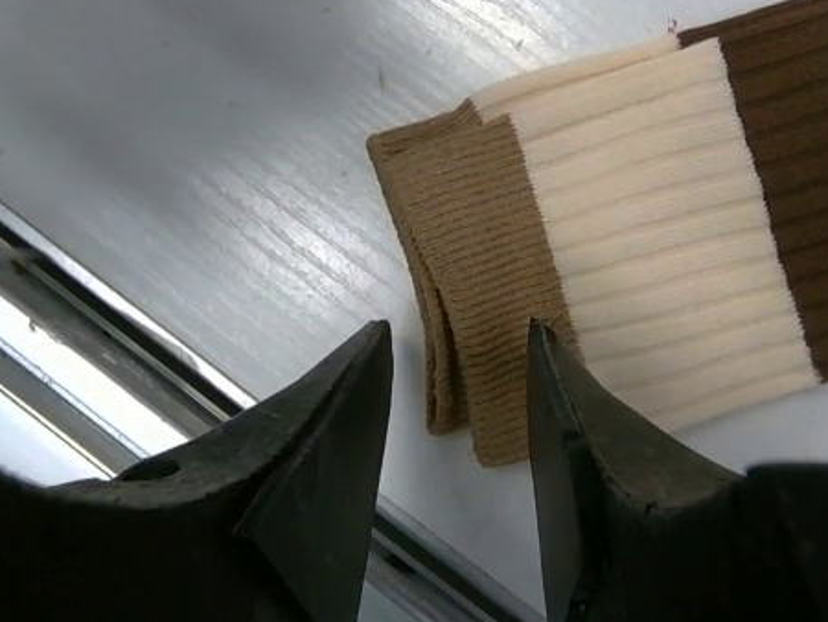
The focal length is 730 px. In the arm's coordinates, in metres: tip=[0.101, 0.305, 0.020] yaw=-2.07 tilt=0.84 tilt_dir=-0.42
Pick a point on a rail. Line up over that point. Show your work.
Rail: pixel (6, 350)
Going straight down, the gripper lands at: (462, 336)
Gap right in the picture ~ -0.108 m
Gap up in the picture ~ -0.005 m
Picture right, in the arm's axes = (cos(yaw), sin(yaw)) = (cos(-2.07), sin(-2.07)) = (-0.479, -0.878)
Picture up, in the arm's axes = (-sin(yaw), cos(yaw)) = (0.878, -0.479)
Move = gap right * picture right + gap up * picture up = -0.108 * (-0.479, -0.878) + (-0.005) * (0.878, -0.479) = (0.047, 0.097) m
New position = tip + move = (0.101, 0.305) + (0.047, 0.097) = (0.148, 0.402) m
Distance to move = sqrt(0.047**2 + 0.097**2) = 0.108 m
Lined up before the move (within 0.02 m)? 0.108 >= 0.02, so no
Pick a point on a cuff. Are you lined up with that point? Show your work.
Cuff: pixel (468, 230)
Going straight down, the gripper lands at: (462, 336)
Gap right in the picture ~ 0.001 m
Gap up in the picture ~ 0.022 m
Picture right, in the arm's axes = (cos(yaw), sin(yaw)) = (cos(-2.07), sin(-2.07)) = (-0.479, -0.878)
Picture up, in the arm's axes = (-sin(yaw), cos(yaw)) = (0.878, -0.479)
Move = gap right * picture right + gap up * picture up = 0.001 * (-0.479, -0.878) + 0.022 * (0.878, -0.479) = (0.019, -0.011) m
New position = tip + move = (0.101, 0.305) + (0.019, -0.011) = (0.120, 0.294) m
Distance to move = sqrt(0.019**2 + (-0.011)**2) = 0.022 m
Lined up (within 0.02 m)? 0.022 >= 0.02, so no
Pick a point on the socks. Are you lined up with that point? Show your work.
Socks: pixel (670, 241)
Going straight down, the gripper lands at: (462, 336)
Gap right in the picture ~ 0.046 m
Gap up in the picture ~ 0.020 m
Picture right, in the arm's axes = (cos(yaw), sin(yaw)) = (cos(-2.07), sin(-2.07)) = (-0.479, -0.878)
Picture up, in the arm's axes = (-sin(yaw), cos(yaw)) = (0.878, -0.479)
Move = gap right * picture right + gap up * picture up = 0.046 * (-0.479, -0.878) + 0.020 * (0.878, -0.479) = (-0.004, -0.050) m
New position = tip + move = (0.101, 0.305) + (-0.004, -0.050) = (0.097, 0.255) m
Distance to move = sqrt((-0.004)**2 + (-0.050)**2) = 0.050 m
Lined up (within 0.02 m)? 0.050 >= 0.02, so no
